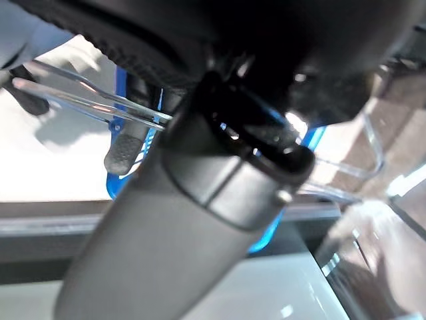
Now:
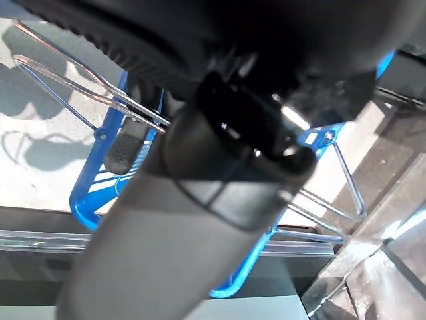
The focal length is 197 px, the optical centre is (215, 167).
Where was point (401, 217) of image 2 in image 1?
[404, 172]
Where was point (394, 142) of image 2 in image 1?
[392, 103]
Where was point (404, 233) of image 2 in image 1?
[410, 190]
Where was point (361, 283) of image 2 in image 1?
[371, 240]
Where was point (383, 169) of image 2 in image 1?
[382, 130]
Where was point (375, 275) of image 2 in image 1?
[383, 230]
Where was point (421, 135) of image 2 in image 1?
[417, 92]
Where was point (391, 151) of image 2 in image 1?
[390, 111]
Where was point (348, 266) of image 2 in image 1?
[356, 223]
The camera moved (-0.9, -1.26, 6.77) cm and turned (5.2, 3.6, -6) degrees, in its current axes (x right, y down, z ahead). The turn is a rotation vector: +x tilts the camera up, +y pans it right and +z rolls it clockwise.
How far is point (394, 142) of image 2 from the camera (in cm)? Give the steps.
In image 1: (392, 103)
Lens distortion: small
Corrected for the turn = (392, 103) rotated by (-5.2, -3.6, 6) degrees = (372, 142)
Parallax in x = 372 - 394 = -22 px
Pixels from centre = 372 - 215 = 157 px
Depth = (focal length * move right - pixels from centre * move ahead) / parallax = (197 * (-0.9) - 157 * 6.77) / (-22) = (-177.3 - 1062.89) / (-22) = -1240.19 / (-22) = 56.4 cm
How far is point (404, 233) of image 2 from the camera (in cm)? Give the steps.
In image 1: (410, 190)
Lens distortion: too large to triangulate
Depth ~ 65.8 cm
